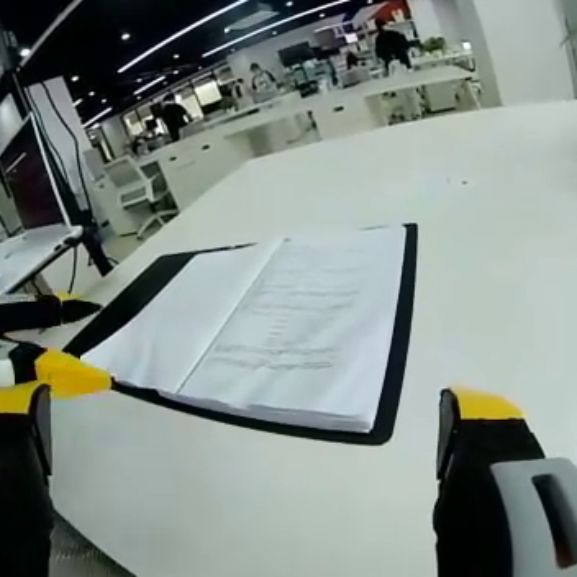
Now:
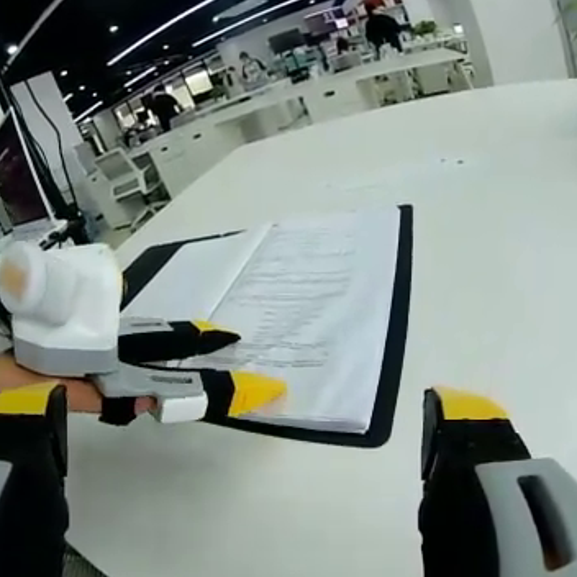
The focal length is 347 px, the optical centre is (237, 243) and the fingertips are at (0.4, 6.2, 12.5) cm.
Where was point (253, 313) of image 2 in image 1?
[265, 321]
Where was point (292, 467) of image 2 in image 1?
[298, 463]
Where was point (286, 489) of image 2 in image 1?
[292, 483]
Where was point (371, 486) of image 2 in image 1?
[375, 481]
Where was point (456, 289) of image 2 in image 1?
[456, 302]
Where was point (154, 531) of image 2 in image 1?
[167, 523]
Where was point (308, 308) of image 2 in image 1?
[318, 318]
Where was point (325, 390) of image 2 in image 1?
[332, 392]
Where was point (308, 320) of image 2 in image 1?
[318, 328]
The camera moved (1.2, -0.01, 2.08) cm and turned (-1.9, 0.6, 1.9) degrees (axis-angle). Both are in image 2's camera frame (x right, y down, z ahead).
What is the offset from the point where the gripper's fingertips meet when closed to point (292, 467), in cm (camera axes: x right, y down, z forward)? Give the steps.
Same point in image 1: (298, 463)
Lens distortion: large, but it has little effect on this depth
Without the rotation = (298, 463) rotated by (1.9, -0.6, -1.9) degrees = (300, 445)
Disparity in y = 445 - 467 = -22 px
Pixels from centre = 445 - 243 = 202 px
Depth = (focal length × move down - pixels from centre × move ahead) / disparity = (347 × (-0.01) - 202 × 2.08) / (-22) = (-3.47 - 420.16) / (-22) = -423.63 / (-22) = 19.3 cm
Right of the camera ≈ 3.6 cm
Down from the camera ≈ 14.9 cm
From the fingertips = (right, down, depth) - fingertips = (3.6, 14.9, 19.3) - (0.4, 6.2, 12.5) = (3.2, 8.7, 6.8) cm
Between the fingers? no
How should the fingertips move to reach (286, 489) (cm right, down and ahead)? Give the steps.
Same point in image 1: (292, 483)
Lens distortion: large, but it has little effect on this depth
Without the rotation = (292, 483) rotated by (1.9, -0.6, -1.9) degrees = (295, 464)
Disparity in y = 464 - 489 = -25 px
Pixels from centre = 464 - 243 = 221 px
Depth = (focal length × move down - pixels from centre × move ahead) / disparity = (347 × (-0.01) - 221 × 2.08) / (-25) = (-3.47 - 459.68) / (-25) = -463.15 / (-25) = 18.5 cm
Right of the camera ≈ 3.2 cm
Down from the camera ≈ 16.2 cm
From the fingertips = (right, down, depth) - fingertips = (3.2, 16.2, 18.5) - (0.4, 6.2, 12.5) = (2.8, 10.0, 6.0) cm
Between the fingers? no
